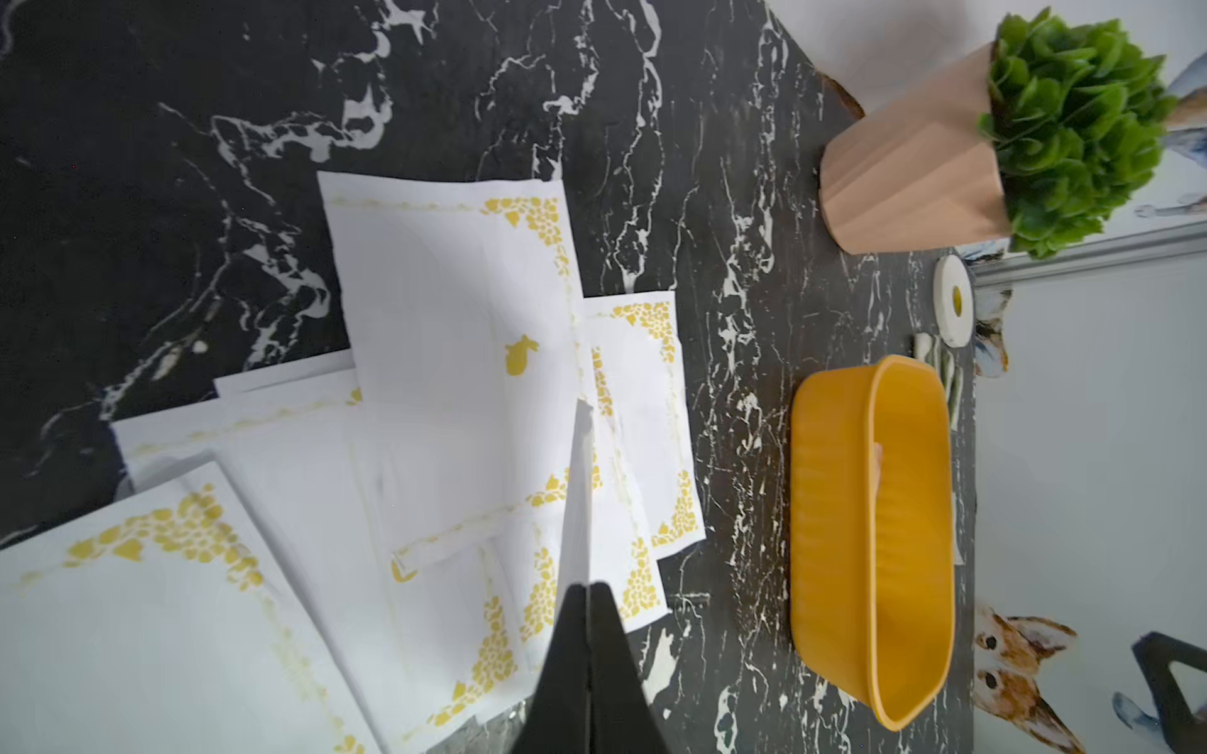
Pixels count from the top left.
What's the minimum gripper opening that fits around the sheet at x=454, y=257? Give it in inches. I'd say 3.7 inches.
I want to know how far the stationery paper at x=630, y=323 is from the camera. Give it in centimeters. Looks like 24.2 centimeters.
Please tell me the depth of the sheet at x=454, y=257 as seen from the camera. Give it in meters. Roughly 0.177 meters from the viewpoint.
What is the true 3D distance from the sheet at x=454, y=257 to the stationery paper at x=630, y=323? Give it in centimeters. Best guess: 10.4 centimeters.
